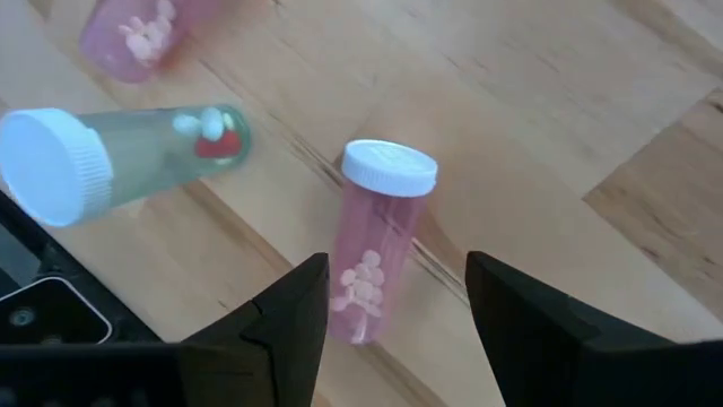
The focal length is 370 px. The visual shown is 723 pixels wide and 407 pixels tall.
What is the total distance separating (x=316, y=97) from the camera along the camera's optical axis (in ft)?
0.381

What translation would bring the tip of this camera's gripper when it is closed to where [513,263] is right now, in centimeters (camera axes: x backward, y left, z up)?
(-0.4, -3.4, 0.0)

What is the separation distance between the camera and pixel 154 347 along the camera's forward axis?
0.118ft

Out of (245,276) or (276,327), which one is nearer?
(276,327)

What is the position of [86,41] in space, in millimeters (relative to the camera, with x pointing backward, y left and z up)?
(-133, 104, 60)

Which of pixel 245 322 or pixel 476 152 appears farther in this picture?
pixel 476 152

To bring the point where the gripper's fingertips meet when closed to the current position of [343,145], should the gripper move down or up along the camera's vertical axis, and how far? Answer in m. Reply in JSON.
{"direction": "up", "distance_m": 0.037}

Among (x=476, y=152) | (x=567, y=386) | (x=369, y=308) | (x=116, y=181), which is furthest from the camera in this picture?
(x=369, y=308)

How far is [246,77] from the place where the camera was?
12.1 centimetres

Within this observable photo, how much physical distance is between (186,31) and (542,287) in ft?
0.438

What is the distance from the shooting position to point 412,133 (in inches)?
4.35

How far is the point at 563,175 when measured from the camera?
0.332 feet

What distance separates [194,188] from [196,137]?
1.41 inches

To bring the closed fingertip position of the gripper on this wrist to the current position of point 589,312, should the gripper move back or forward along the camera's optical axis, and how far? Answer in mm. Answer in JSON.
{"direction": "back", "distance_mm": 41}

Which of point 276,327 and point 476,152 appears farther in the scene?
point 476,152

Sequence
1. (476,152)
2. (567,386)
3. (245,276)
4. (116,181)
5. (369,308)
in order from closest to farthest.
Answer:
(567,386) < (116,181) < (476,152) < (369,308) < (245,276)

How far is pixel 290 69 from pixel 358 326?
0.089 m

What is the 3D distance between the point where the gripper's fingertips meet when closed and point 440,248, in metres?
0.017

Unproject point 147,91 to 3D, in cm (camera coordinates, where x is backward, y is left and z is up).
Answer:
(-13.6, 8.3, 4.2)

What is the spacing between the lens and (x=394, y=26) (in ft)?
0.336

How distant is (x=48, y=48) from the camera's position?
146 millimetres

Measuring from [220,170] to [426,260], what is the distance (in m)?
0.079

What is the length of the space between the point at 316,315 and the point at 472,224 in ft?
0.183

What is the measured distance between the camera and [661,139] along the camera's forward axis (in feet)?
0.300

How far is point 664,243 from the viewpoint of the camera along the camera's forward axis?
99 mm

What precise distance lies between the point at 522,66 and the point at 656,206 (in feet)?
0.170

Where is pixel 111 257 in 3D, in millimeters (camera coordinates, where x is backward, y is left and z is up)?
(-175, 124, -26)
